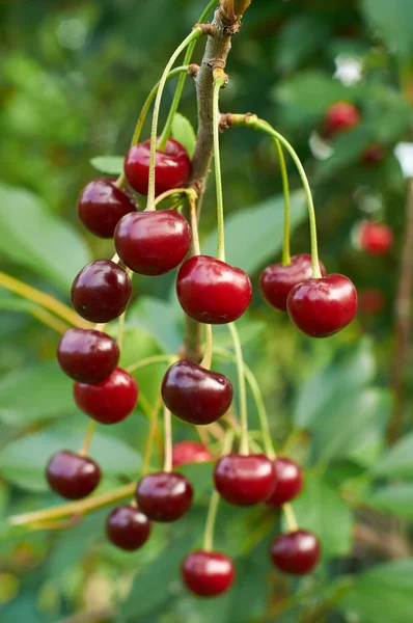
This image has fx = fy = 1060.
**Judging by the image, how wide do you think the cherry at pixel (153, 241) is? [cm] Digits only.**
1.9

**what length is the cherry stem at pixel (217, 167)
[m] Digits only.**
0.049

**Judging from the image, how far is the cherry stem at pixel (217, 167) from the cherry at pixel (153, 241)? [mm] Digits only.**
25

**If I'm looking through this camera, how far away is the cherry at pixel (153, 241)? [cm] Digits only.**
26.4

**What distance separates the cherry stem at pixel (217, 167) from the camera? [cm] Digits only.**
26.9

